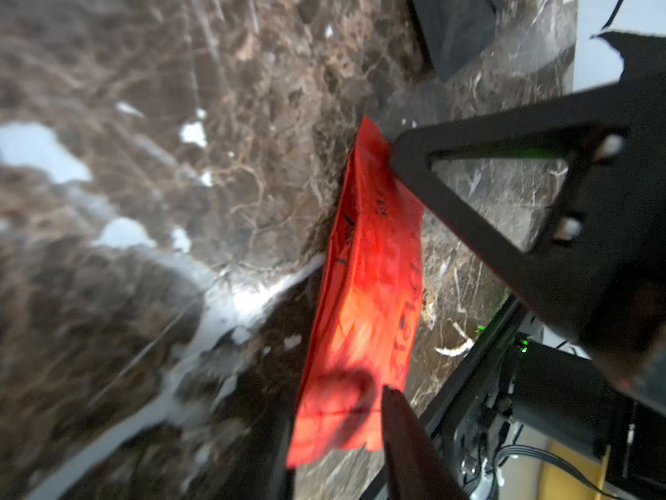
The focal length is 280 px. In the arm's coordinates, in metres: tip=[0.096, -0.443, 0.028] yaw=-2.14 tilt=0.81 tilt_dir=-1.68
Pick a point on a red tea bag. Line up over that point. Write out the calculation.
Red tea bag: at (374, 268)
Where the gripper would land: (339, 401)
Gap right in the image ≈ 0.008 m
Gap up in the image ≈ 0.043 m
Image right, in the arm's axes = (cos(yaw), sin(yaw)) = (cos(-2.14), sin(-2.14)) = (-0.539, -0.842)
Image up, in the arm's axes = (-sin(yaw), cos(yaw)) = (0.842, -0.539)
Move = gap right * image right + gap up * image up = 0.008 * (-0.539, -0.842) + 0.043 * (0.842, -0.539) = (0.032, -0.030) m
Target = tip + move = (0.096, -0.443) + (0.032, -0.030) = (0.128, -0.473) m
Distance to move = sqrt(0.032^2 + (-0.030)^2) = 0.044 m
Lined up already (within 0.02 m)? 0.044 >= 0.02, so no
